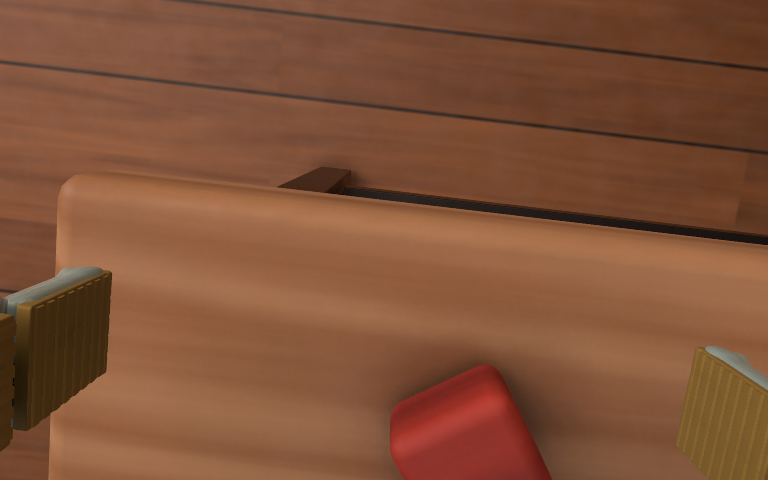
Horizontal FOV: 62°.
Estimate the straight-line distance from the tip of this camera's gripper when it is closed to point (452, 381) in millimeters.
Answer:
97

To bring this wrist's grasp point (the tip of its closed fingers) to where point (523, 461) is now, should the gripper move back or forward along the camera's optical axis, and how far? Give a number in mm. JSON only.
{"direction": "forward", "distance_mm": 59}

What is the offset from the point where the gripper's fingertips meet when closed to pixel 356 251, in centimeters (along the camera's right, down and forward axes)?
(-1.6, -3.1, 9.2)

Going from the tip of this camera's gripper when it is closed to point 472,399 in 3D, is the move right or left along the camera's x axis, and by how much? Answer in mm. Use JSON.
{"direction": "right", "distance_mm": 32}

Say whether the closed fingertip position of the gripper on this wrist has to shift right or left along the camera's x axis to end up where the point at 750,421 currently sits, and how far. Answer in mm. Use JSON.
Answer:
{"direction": "right", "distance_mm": 88}

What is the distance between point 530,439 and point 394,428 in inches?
2.20

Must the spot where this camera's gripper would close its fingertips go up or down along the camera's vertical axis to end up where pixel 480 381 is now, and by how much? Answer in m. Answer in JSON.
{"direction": "down", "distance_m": 0.024}

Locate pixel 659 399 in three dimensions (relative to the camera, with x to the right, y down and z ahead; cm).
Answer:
(12.7, 7.4, 29.7)

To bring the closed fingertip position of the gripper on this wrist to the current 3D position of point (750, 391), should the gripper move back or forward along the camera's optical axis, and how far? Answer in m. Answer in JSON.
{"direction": "back", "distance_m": 0.033}

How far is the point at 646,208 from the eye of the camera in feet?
3.552

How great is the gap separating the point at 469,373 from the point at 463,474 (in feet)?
0.148

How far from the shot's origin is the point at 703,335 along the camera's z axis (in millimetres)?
292

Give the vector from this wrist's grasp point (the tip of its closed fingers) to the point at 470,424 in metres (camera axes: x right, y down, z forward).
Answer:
(0.030, 0.037, 0.057)

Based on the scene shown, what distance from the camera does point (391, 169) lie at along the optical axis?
107.9 centimetres

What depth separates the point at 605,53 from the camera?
104.3 cm

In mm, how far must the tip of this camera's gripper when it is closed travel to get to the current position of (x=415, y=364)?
103

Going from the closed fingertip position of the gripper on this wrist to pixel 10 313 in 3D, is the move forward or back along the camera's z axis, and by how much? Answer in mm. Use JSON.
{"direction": "back", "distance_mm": 43}

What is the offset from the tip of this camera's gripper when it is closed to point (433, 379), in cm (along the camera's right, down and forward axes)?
(1.9, 2.8, 10.1)

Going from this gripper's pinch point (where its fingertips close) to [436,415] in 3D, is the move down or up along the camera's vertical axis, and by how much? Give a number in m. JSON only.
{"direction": "down", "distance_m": 0.035}

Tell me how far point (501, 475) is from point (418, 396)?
5.1 centimetres
